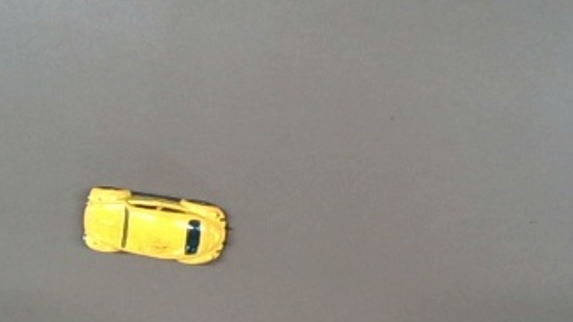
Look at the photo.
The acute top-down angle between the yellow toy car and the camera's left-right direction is 8 deg.
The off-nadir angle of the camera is 5 deg.
